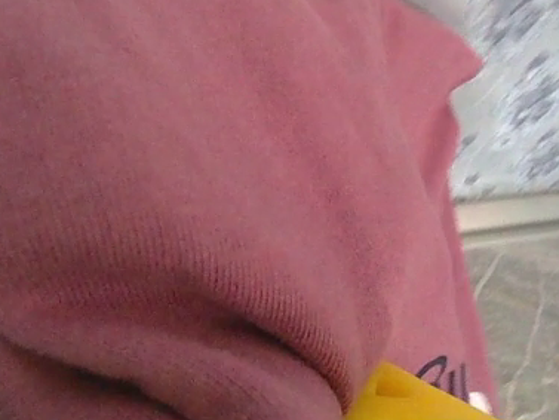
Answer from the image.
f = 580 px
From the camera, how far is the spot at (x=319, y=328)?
approx. 6.7 cm
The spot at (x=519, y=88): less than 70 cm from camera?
yes
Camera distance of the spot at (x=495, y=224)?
approx. 38.4 cm
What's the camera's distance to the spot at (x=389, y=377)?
approx. 8.5 cm
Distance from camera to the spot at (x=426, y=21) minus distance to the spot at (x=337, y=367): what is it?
approx. 13.1 cm
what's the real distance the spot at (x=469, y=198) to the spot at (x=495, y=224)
approx. 2.5 cm
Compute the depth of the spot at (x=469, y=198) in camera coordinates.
approx. 39.1 cm
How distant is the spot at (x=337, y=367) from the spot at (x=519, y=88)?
approx. 26.2 cm
